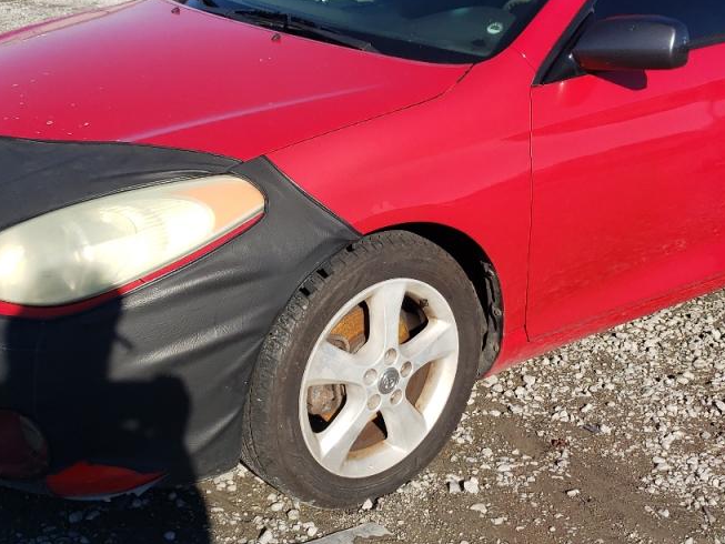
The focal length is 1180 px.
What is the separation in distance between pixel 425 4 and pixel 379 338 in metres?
1.15

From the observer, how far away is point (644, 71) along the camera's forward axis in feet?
11.3

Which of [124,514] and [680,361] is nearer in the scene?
[124,514]

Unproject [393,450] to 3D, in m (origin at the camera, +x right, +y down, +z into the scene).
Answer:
(0.09, 0.48, 3.22)

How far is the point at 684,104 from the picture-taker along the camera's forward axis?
3569mm

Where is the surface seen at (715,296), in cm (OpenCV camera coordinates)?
(145, 10, 480)

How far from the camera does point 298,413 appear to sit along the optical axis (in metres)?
2.93

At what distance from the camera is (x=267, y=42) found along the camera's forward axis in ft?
11.6

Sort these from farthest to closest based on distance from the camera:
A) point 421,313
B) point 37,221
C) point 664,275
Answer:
point 664,275
point 421,313
point 37,221

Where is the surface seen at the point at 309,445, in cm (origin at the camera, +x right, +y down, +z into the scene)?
(-13, 44, 300)

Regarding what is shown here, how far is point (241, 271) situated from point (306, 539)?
0.80m

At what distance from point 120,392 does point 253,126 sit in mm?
744

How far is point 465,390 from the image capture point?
10.9 ft

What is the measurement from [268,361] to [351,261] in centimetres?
32

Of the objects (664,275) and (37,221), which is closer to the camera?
(37,221)

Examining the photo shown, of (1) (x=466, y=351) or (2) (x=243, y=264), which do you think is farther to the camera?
(1) (x=466, y=351)

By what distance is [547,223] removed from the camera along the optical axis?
3318mm

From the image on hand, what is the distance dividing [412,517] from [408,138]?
1028 mm

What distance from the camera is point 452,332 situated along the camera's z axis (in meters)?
3.21

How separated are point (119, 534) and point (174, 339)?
69 cm

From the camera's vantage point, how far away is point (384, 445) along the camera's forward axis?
322 centimetres

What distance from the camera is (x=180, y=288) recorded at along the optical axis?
2663 millimetres

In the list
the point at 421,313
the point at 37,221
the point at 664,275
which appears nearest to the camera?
the point at 37,221
